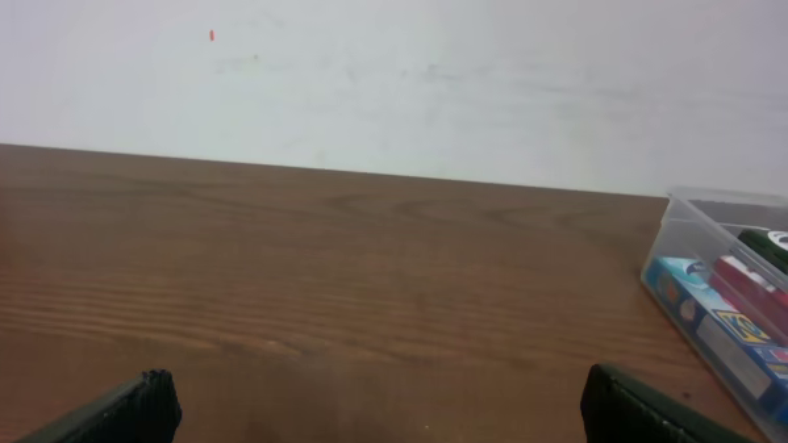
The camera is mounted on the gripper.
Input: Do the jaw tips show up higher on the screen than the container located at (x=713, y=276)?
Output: no
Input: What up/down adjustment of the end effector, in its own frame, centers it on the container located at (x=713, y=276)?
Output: down by 0.108 metres
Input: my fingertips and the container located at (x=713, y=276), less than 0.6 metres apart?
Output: yes
